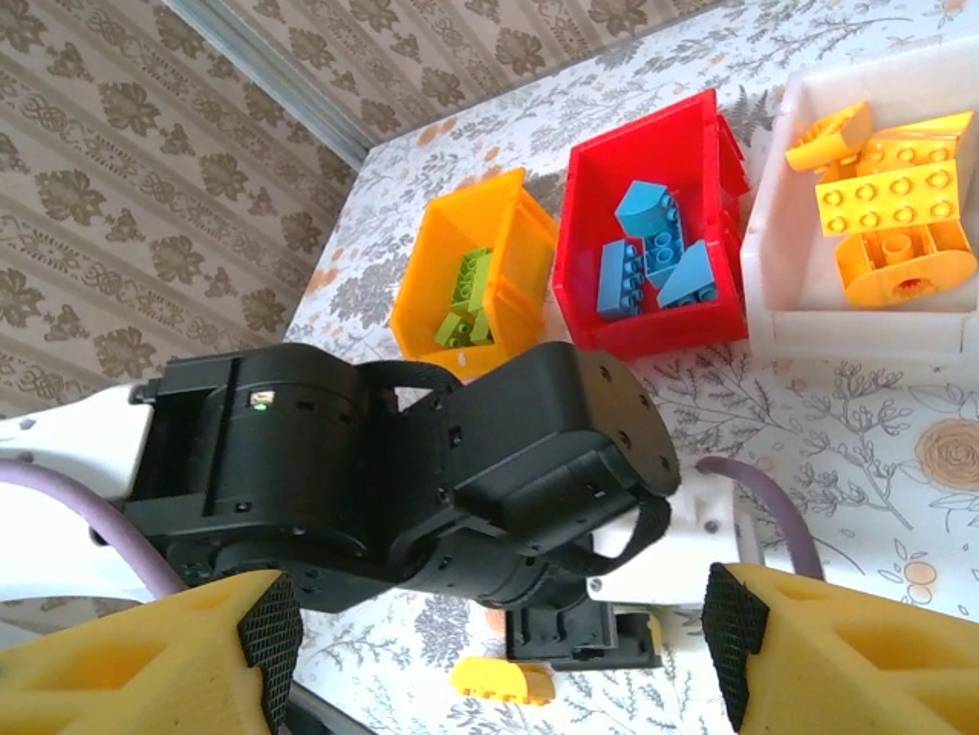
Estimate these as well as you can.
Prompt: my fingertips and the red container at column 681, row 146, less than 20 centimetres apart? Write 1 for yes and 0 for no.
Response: 0

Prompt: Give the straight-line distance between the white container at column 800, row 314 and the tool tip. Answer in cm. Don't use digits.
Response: thirty-one centimetres

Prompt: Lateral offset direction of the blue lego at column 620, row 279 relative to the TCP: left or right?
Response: right

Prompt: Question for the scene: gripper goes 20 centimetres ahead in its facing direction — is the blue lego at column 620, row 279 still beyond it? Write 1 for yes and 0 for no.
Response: 1

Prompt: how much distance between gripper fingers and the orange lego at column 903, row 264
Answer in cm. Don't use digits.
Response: thirty-three centimetres

